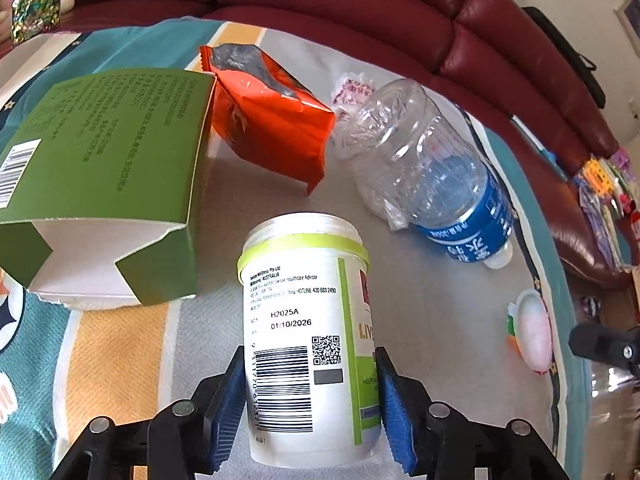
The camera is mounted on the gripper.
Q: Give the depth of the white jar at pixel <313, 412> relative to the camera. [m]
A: 0.081
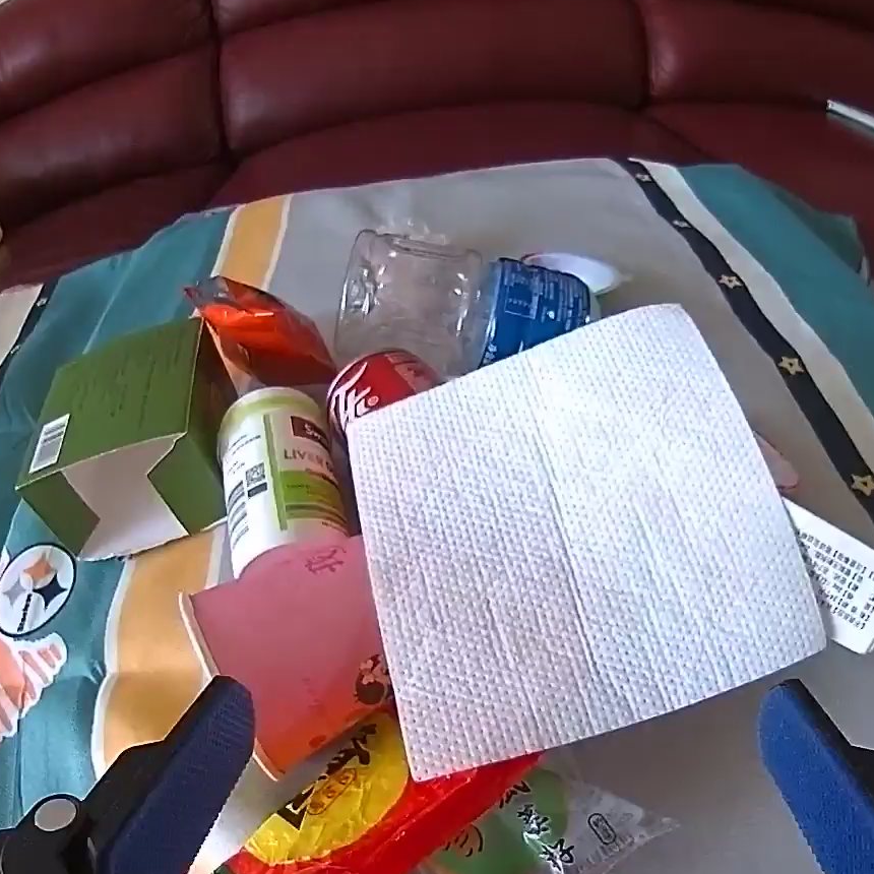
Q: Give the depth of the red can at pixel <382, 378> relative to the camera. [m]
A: 0.255
